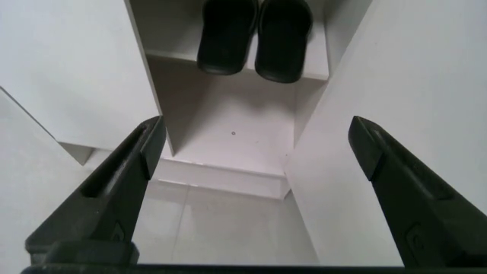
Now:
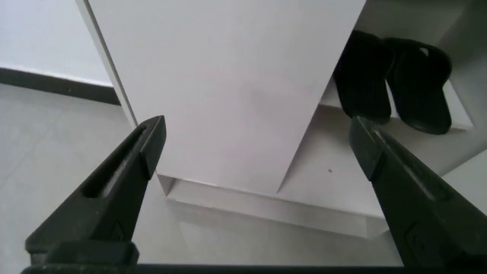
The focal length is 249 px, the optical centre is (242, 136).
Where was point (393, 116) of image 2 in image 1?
[248, 67]
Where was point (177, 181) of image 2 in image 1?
[96, 151]
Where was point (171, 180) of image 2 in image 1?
[89, 149]
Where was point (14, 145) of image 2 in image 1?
out of view
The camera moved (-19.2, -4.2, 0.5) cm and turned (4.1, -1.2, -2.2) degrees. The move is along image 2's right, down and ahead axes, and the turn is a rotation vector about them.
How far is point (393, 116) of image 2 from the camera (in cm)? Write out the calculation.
Match in image 1: (248, 67)
Lens distortion: small
Corrected for the turn = (248, 67) rotated by (-4.1, 1.2, 2.2) degrees = (255, 86)
Parallax in x = 255 - 393 = -138 px
Pixels from centre = 255 - 242 = 13 px
Depth = (focal length · move right - pixels from centre · move ahead) / parallax = (249 · (-19.2) - 13 · 0.5) / (-138) = (-4780.8 - 6.5) / (-138) = -4787.3 / (-138) = 34.7 cm
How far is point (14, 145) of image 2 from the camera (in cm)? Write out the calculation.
Match in image 1: out of view, so can't triangulate
Depth ≈ 66.4 cm
